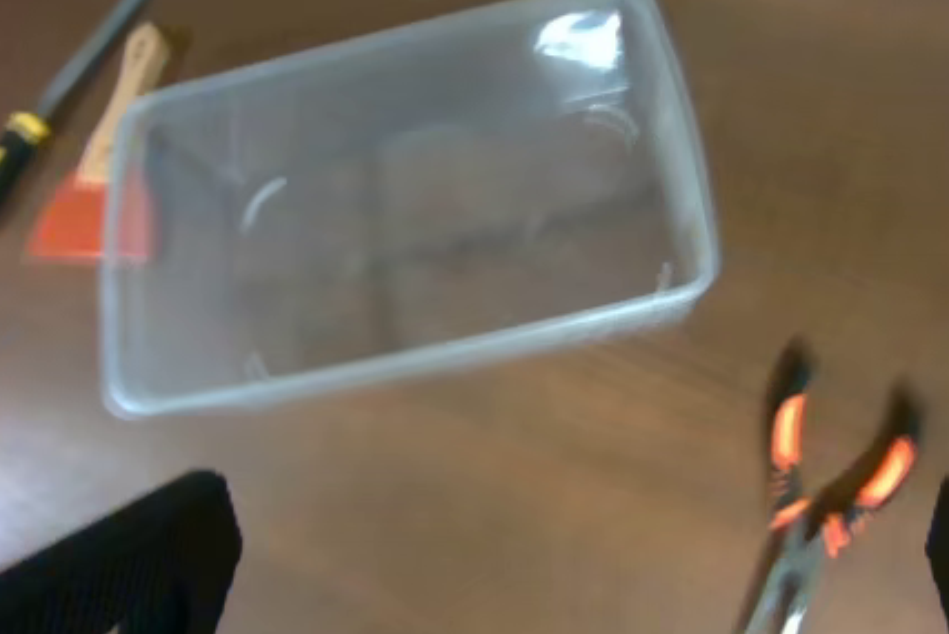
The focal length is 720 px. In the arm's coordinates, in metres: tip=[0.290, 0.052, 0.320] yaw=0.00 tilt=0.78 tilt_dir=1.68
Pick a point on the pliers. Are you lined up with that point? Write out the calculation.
Pliers: pixel (818, 521)
Spot straight below the gripper: (644, 506)
Offset right in the image ~ 0.094 m
Offset up in the image ~ -0.007 m
Image right, in the arm's axes = (cos(yaw), sin(yaw)) = (cos(0.00), sin(0.00)) = (1.000, 0.000)
Image up, in the arm's axes = (-sin(yaw), cos(yaw)) = (0.000, 1.000)
Move = offset right * image right + offset up * image up = 0.094 * (1.000, 0.000) + (-0.007) * (0.000, 1.000) = (0.094, -0.007) m
Goal = tip + move = (0.290, 0.052) + (0.094, -0.007) = (0.384, 0.045) m
Distance to move = sqrt(0.094**2 + (-0.007)**2) = 0.094 m
Lined up (within 0.02 m)? 0.094 >= 0.02, so no
